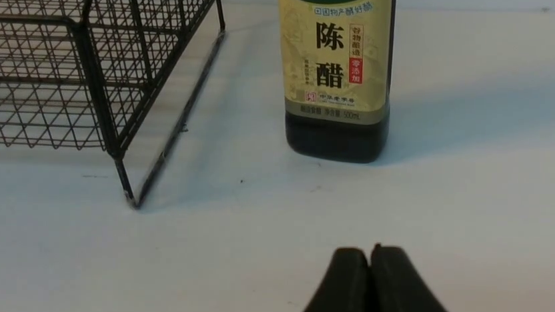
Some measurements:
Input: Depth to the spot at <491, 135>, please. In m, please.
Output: 0.412 meters.
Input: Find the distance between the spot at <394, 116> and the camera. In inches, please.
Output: 17.3 inches.
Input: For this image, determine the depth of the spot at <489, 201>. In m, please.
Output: 0.361 meters.
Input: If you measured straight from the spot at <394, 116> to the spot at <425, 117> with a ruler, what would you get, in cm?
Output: 2.3 centimeters.
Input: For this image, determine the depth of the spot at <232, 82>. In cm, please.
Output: 49.0 centimeters.
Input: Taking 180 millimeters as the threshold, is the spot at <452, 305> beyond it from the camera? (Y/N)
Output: Y.
